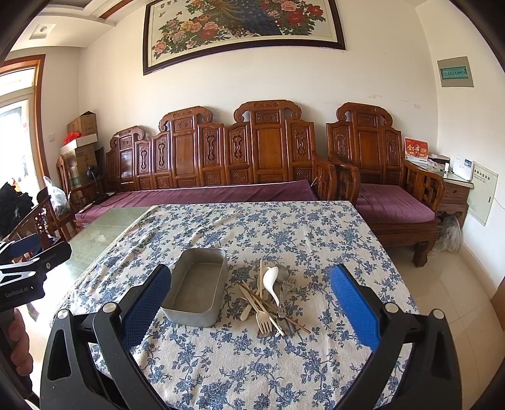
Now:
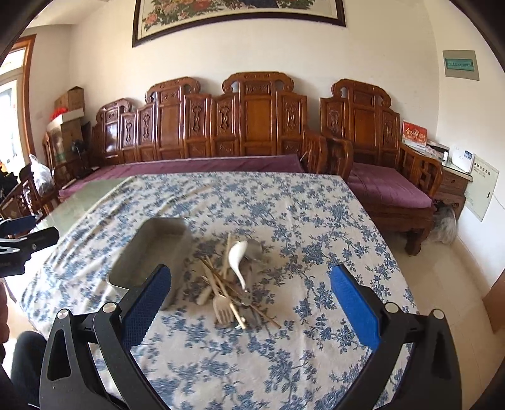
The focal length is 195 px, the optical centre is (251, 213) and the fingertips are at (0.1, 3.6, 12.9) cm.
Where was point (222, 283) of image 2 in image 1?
[260, 301]
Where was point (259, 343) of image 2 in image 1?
[294, 346]
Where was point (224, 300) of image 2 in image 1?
[264, 315]
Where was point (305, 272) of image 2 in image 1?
[325, 289]
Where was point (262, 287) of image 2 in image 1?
[292, 303]
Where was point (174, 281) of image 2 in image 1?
[217, 303]
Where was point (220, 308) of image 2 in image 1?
[261, 322]
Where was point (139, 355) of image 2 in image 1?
[192, 366]
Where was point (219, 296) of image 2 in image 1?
[259, 312]
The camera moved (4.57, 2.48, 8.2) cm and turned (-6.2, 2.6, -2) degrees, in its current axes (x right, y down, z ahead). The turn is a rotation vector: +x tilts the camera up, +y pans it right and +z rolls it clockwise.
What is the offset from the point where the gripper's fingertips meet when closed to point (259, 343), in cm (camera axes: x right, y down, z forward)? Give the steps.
Same point in image 1: (294, 346)
Lens distortion: too large to triangulate
Depth by eye ≈ 23.9 cm
Right of the camera ≈ 1.2 cm
Down from the camera ≈ 19.2 cm
Offset = (right, down, depth) - fingertips = (1.2, 19.2, 23.9) - (0.1, 3.6, 12.9) = (1.1, 15.6, 11.0) cm
Would closing now pinch that exact spot? no
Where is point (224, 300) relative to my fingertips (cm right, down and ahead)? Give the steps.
Same point in image 1: (264, 315)
Lens distortion: too large to triangulate
Depth by eye ≈ 28.4 cm
Right of the camera ≈ -4.2 cm
Down from the camera ≈ 13.8 cm
Offset = (right, down, depth) - fingertips = (-4.2, 13.8, 28.4) - (0.1, 3.6, 12.9) = (-4.3, 10.2, 15.5) cm
Would closing now pinch that exact spot? no
